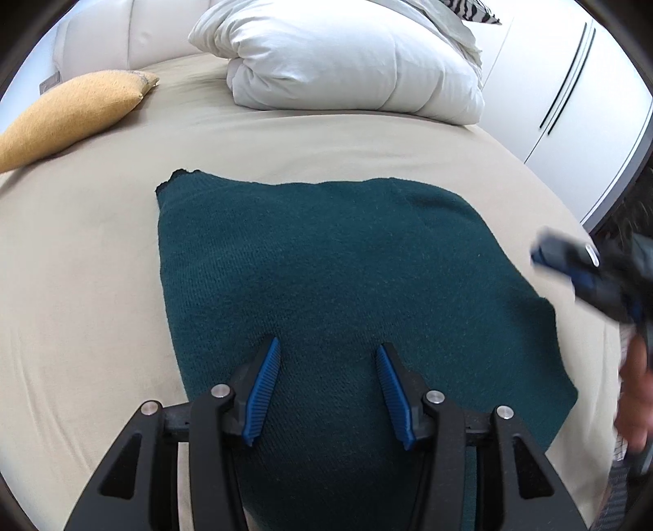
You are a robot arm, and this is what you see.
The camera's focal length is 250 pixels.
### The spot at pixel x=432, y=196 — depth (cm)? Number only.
19.5

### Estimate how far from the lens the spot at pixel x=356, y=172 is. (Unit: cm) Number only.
22.9

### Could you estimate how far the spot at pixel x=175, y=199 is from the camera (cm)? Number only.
15.1

